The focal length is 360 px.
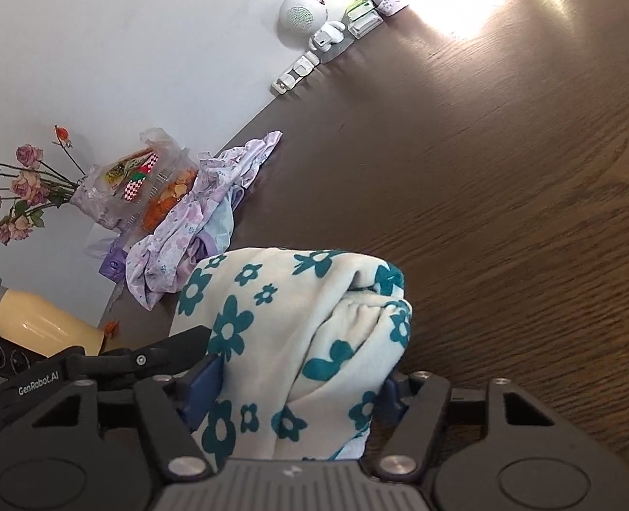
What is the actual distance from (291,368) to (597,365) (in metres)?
0.11

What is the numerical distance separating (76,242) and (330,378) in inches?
42.51

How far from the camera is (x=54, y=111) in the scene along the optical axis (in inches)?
26.83

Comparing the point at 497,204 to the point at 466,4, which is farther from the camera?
the point at 466,4

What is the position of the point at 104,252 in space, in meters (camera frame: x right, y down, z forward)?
(-0.534, -0.014, 0.808)

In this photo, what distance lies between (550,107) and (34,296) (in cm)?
86.1

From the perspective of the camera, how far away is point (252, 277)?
146 mm

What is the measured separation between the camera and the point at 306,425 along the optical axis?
0.11 metres

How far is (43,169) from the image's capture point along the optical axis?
679 mm

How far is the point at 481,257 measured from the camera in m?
0.15

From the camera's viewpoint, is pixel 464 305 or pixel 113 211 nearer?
pixel 464 305

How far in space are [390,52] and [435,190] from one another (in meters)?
0.27

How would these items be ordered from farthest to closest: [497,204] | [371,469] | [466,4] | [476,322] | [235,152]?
[235,152]
[466,4]
[497,204]
[476,322]
[371,469]

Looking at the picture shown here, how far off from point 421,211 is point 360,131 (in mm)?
146

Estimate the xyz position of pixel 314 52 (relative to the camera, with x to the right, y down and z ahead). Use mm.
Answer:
(5, -366, 578)

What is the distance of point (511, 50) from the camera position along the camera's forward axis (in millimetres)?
213

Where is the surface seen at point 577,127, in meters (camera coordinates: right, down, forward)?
(0.138, -0.068, 0.142)

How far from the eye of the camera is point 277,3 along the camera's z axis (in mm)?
534

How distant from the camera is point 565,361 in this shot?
0.10 meters

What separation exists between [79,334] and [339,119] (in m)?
0.65

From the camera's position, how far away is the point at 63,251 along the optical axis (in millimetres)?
936

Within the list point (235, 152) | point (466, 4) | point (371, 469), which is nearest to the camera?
point (371, 469)

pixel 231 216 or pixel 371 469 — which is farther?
pixel 231 216
